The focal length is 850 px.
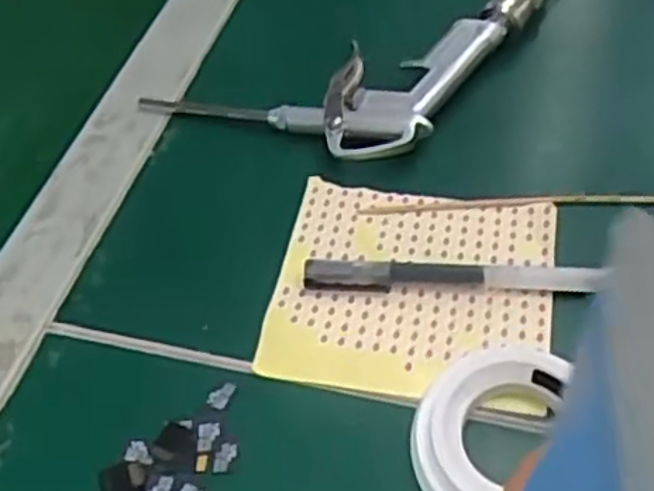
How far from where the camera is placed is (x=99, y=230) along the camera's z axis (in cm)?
38.4

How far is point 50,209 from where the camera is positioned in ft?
1.314

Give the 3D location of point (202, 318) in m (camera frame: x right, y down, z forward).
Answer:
(-0.051, 0.029, 0.357)

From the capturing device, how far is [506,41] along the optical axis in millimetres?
432

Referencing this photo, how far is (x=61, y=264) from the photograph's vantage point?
0.383m

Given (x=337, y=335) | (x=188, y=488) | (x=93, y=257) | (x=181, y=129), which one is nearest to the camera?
(x=188, y=488)

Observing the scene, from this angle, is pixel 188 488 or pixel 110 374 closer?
pixel 188 488

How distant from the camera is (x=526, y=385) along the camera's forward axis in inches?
12.41

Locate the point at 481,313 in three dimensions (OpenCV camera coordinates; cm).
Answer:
(6.2, 2.7, 34.3)

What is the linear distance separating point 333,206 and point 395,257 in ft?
0.131

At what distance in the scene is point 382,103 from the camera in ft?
1.311

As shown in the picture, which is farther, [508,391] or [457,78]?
[457,78]

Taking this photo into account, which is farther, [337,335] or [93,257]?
[93,257]

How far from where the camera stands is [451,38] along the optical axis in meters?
0.421

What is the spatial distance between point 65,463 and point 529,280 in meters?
0.191

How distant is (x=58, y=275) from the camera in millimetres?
379

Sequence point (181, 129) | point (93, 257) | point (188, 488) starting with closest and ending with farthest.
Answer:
point (188, 488), point (93, 257), point (181, 129)

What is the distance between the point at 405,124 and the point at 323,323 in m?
0.104

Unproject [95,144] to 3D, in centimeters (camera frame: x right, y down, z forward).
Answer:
(-11.3, -5.0, 42.3)

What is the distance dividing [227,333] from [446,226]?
0.341 ft

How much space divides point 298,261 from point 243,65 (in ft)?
0.569

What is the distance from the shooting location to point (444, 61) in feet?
1.355

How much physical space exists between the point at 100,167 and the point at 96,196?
0.063 feet
